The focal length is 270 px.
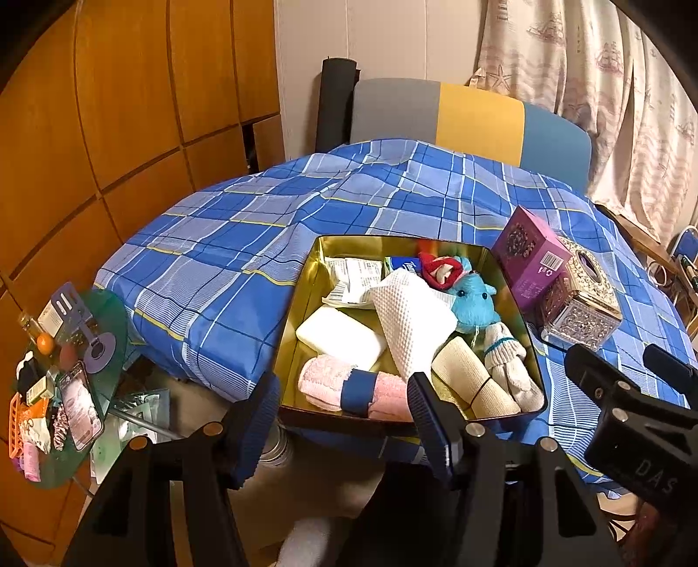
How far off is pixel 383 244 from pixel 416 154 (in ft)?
1.792

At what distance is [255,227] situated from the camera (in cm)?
54.8

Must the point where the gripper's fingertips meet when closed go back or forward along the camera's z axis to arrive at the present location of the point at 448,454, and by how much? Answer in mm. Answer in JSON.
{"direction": "back", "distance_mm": 63}

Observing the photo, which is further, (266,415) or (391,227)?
(391,227)

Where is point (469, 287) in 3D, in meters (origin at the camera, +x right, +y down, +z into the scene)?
(0.150, -0.020, 0.293)

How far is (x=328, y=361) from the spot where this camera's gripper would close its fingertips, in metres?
0.136

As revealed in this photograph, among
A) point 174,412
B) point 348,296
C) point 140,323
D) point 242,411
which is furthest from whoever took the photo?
point 174,412

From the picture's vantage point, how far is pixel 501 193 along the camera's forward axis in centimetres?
70.5

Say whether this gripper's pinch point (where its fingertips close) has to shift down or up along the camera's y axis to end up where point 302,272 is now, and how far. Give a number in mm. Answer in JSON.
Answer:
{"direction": "up", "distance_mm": 77}

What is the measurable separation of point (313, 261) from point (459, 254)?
0.760 feet

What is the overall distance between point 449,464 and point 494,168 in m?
1.076

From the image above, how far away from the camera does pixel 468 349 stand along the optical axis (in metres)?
0.262

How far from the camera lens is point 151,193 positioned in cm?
68.9

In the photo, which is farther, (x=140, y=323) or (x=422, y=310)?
(x=140, y=323)

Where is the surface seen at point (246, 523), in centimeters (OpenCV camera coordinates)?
(-28.3, 64.3, 55.3)

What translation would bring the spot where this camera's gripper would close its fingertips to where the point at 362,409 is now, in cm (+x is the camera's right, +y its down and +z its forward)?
(1.9, 6.5, 11.1)

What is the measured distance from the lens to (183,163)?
30.73 inches

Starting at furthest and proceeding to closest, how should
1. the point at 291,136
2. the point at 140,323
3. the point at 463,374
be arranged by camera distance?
the point at 291,136, the point at 140,323, the point at 463,374

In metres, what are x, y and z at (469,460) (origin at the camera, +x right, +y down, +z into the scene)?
(0.039, 0.048, 0.065)

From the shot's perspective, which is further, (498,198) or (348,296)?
(498,198)

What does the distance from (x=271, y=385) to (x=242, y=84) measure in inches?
54.78

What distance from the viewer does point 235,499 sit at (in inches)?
23.87

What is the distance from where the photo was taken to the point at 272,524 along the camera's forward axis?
560mm

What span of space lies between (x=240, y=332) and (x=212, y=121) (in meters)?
1.023

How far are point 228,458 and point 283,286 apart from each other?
34.8 cm

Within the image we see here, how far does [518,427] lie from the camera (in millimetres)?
219

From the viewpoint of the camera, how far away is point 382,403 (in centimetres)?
23.1
